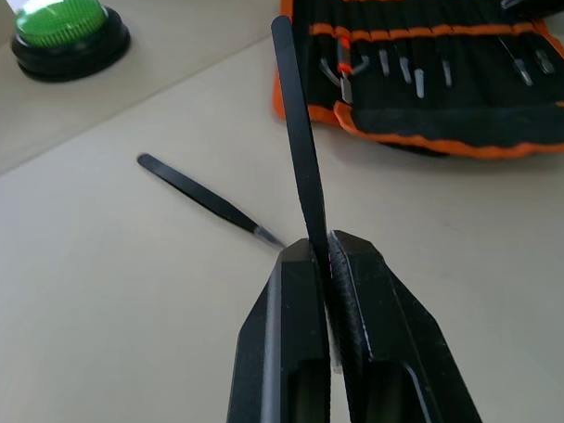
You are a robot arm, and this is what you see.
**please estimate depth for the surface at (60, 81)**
30.7 centimeters.

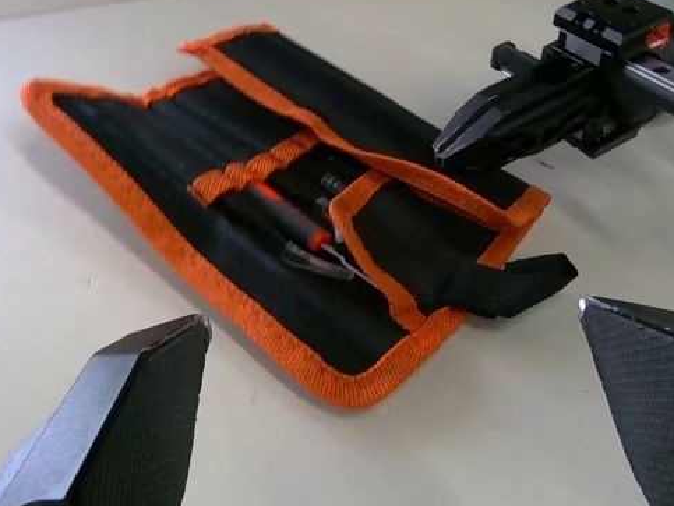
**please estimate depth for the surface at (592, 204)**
27.1 centimeters.

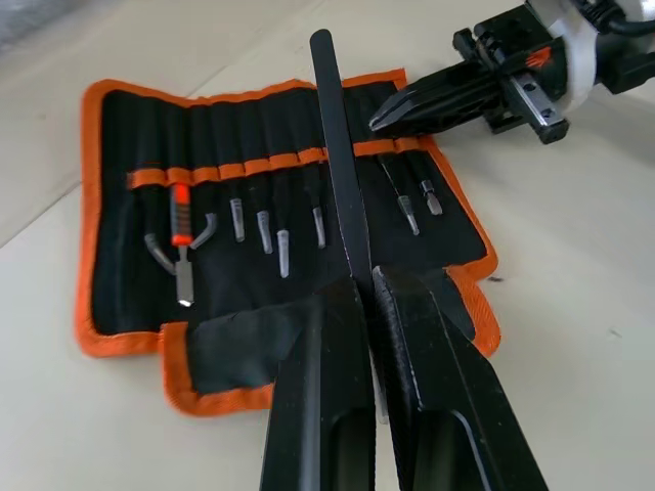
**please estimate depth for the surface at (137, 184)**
22.8 centimeters.

